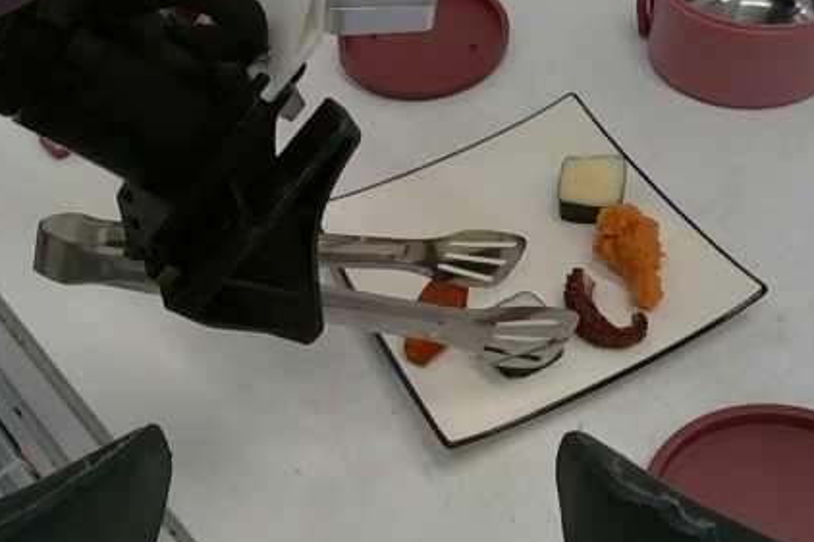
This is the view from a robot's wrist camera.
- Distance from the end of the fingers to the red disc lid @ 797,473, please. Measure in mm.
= 335
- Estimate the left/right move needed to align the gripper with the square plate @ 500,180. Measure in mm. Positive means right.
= 80
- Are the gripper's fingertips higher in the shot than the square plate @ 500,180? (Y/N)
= N
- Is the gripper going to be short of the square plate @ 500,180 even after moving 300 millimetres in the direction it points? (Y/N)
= Y
